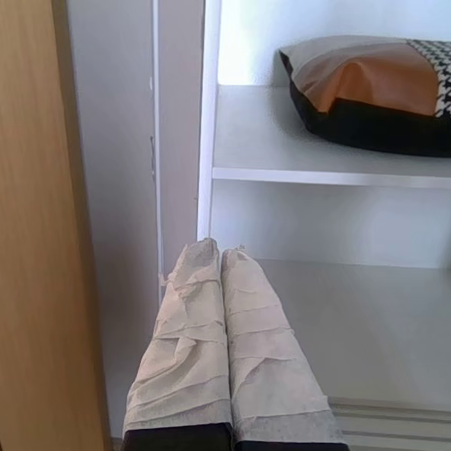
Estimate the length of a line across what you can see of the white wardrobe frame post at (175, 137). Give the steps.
Real span: about 4.5 cm
Edge pixels: (159, 137), (199, 137)
Span in pixels = 199 - 159 = 40 px
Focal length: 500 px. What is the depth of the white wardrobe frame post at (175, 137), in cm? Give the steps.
Distance from the camera = focal length * real span / span in pixels = 500 * 4.5 / 40 = 56.2 cm
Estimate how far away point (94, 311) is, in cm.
55.4
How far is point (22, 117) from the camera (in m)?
0.412
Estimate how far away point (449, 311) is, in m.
1.119
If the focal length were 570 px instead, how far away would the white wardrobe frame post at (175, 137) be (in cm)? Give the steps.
Distance from the camera = focal length * real span / span in pixels = 570 * 4.5 / 40 = 64.1 cm
